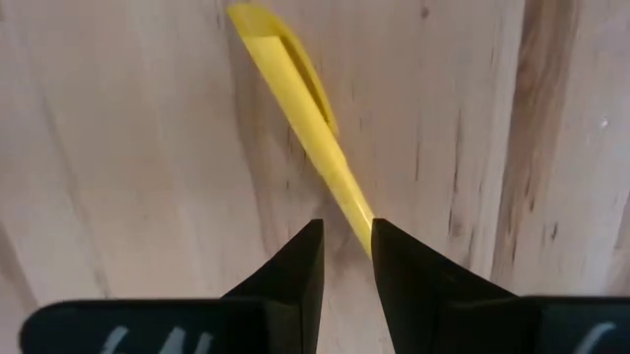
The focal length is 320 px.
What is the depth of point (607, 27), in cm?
10.1
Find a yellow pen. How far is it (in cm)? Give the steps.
Pixel: (299, 98)
Edges: (295, 134), (332, 113)
Span in the image = √((332 − 295)² + (134 − 113)²) = 43 px
True span ≈ 1.5 cm
Distance = focal length × true span / span in the image = 320 × 1.5 / 43 = 11.2 cm
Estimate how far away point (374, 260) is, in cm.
9.9
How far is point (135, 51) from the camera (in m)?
0.118
